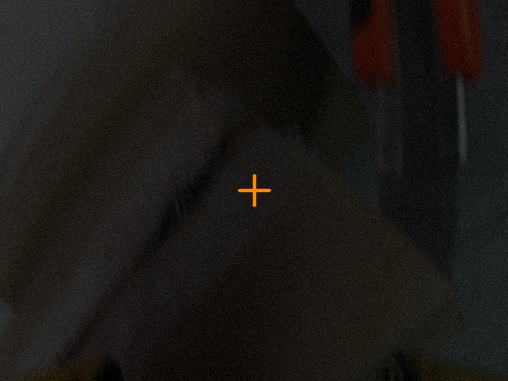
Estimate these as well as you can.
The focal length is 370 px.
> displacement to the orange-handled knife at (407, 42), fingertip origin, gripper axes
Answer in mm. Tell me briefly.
Should be 31 millimeters to the right, 81 millimeters up and 21 millimeters forward.
